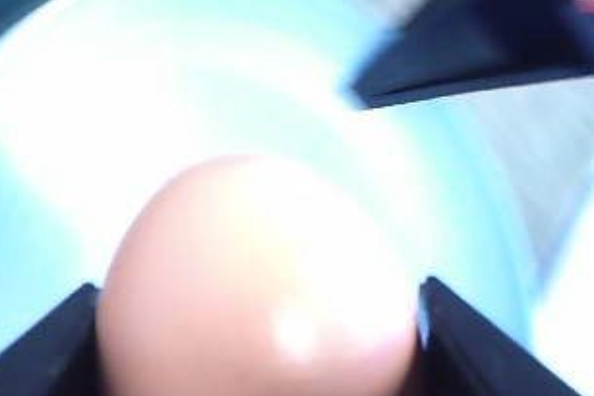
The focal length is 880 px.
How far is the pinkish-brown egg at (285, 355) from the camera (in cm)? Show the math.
Real span ≈ 3.9 cm
Opposite edges: (100, 364), (419, 349)
Span in the image = √((419 - 100)² + (364 - 349)²) = 319 px
Distance from the camera = focal length × real span / span in the image = 880 × 3.9 / 319 = 10.8 cm
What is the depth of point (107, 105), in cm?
28.5
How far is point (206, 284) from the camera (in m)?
0.101
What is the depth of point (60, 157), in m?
0.282
